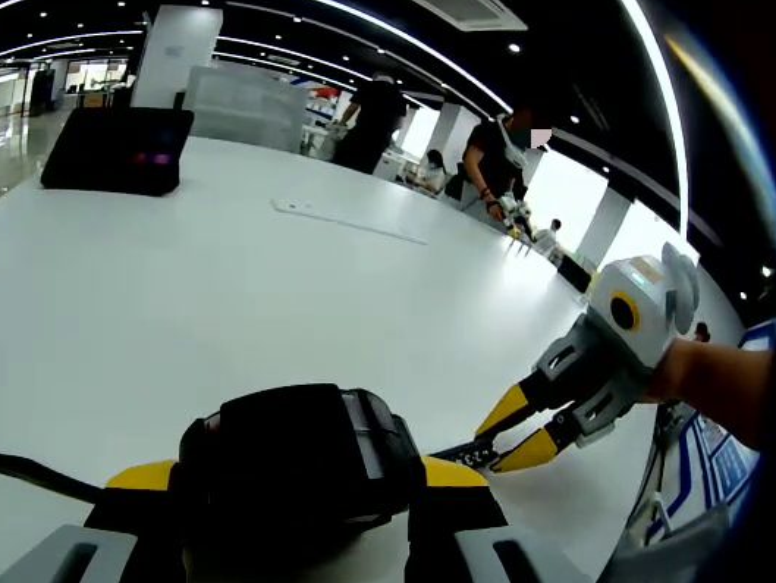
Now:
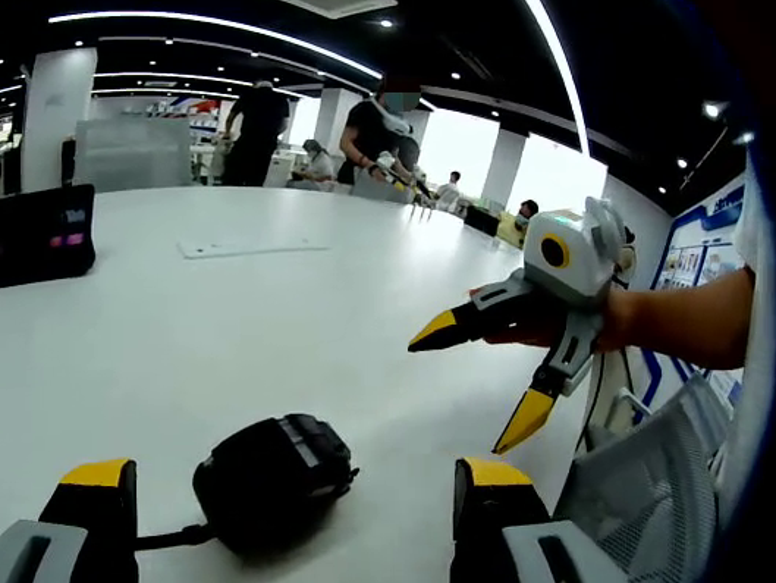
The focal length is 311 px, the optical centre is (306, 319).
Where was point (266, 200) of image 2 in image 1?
[370, 183]
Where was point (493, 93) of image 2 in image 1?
[608, 147]
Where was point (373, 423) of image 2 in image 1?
[437, 442]
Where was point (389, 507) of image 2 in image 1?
hidden
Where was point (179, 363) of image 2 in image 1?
[232, 304]
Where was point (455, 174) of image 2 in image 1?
[556, 222]
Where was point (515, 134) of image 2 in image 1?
[621, 196]
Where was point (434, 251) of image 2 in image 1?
[524, 289]
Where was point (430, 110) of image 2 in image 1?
[545, 151]
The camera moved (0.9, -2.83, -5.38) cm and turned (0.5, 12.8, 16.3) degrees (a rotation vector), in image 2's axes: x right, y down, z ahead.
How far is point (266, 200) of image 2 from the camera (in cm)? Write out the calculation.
Same point in image 1: (370, 183)
Lens distortion: too large to triangulate
Estimated depth ≈ 96.8 cm
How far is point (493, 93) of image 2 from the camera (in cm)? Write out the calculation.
Same point in image 1: (608, 147)
Lens distortion: too large to triangulate
Estimated depth ≈ 326.4 cm
